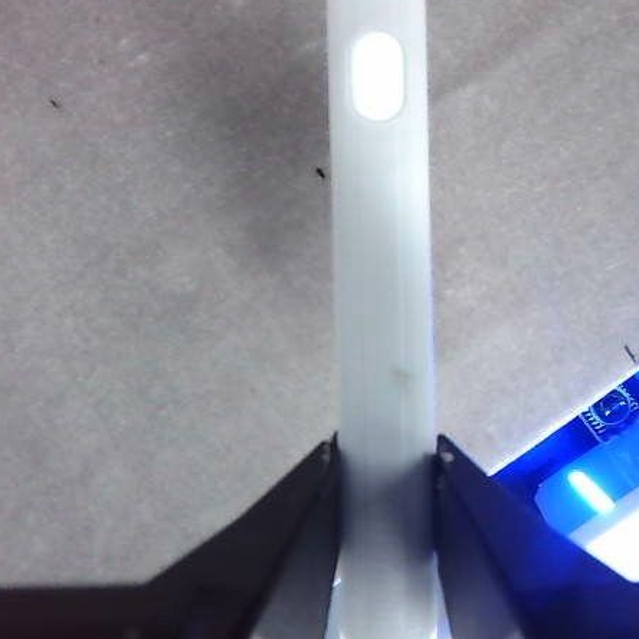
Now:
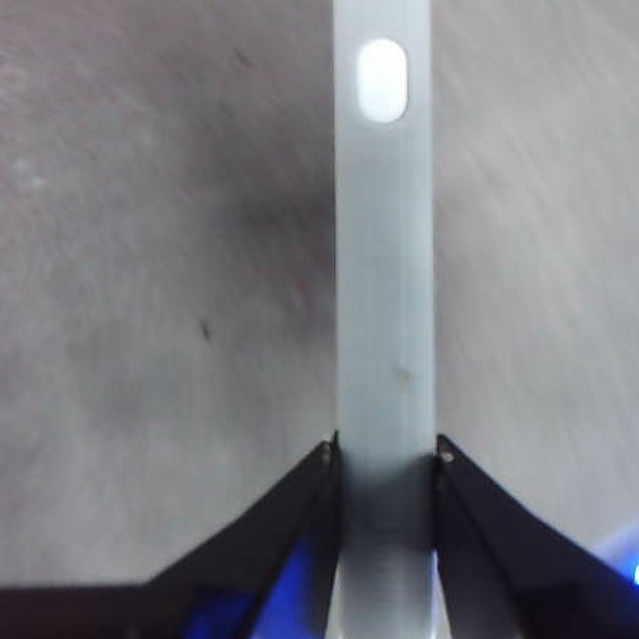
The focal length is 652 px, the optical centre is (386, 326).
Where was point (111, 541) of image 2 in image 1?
[270, 366]
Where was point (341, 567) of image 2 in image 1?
moved
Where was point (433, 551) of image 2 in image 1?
on the gripper
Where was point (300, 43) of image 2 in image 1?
out of view
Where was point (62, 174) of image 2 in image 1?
[155, 46]
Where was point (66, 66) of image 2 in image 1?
out of view
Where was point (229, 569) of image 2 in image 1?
on the gripper
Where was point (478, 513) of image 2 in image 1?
on the gripper
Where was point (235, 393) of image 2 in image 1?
hidden
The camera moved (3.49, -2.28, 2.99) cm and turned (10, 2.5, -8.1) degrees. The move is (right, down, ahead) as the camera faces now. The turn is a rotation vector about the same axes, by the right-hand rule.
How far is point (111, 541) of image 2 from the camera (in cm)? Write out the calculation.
Same point in image 1: (270, 366)
Lens distortion: small
With the camera's turn undone = (270, 366) rotated by (-10, -2.5, 8.1) degrees = (224, 464)
Shift in x = 224 − 111 = 113 px
Pixels from centre = 224 − 386 = -162 px
Depth = (focal length × move right − pixels from centre × move ahead) / shift = (652 × 3.49 − (-162) × 2.99) / 113 = (2275.48 − (-484.38)) / 113 = 2759.86 / 113 = 24.4 cm
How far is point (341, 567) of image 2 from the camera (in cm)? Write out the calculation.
Same point in image 1: it moved, so can't triangulate
Depth ≈ 11.5 cm
